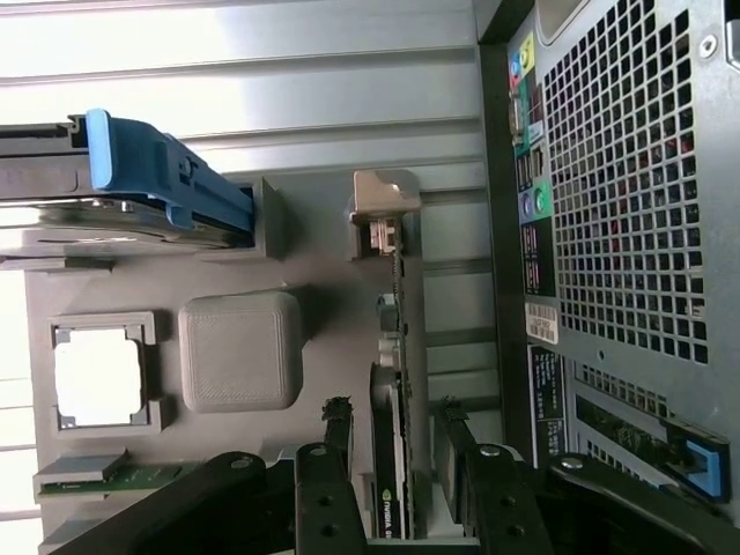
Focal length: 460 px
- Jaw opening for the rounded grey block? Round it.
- 3 cm
